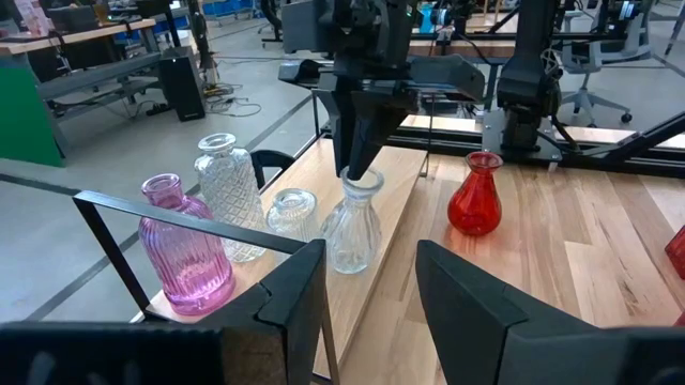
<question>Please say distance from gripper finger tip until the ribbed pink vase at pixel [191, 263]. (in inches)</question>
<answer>Approximately 9.6 in.</answer>
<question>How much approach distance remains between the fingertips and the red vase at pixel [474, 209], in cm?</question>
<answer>Approximately 31.3 cm.</answer>
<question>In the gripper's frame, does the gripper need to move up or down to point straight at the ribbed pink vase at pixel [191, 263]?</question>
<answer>Down.</answer>
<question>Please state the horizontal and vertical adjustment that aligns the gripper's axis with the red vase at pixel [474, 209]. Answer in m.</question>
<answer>Right by 0.154 m, down by 0.112 m.</answer>
